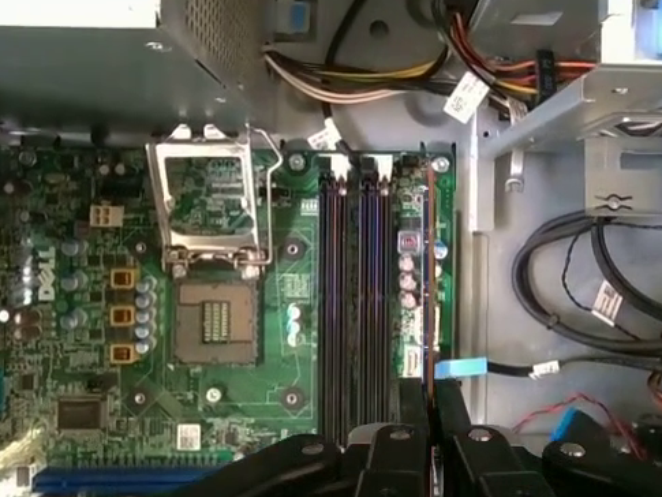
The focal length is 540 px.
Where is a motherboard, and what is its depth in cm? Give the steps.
Position in the image: (149, 373)
Opposite edges: (2, 345), (452, 345)
Span in pixels = 452 - 2 = 450 px
True span ~ 22.3 cm
Distance from the camera = focal length * true span / span in pixels = 540 * 22.3 / 450 = 26.8 cm
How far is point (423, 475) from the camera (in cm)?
9.6
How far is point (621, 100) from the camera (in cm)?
16.3
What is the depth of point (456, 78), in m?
0.278
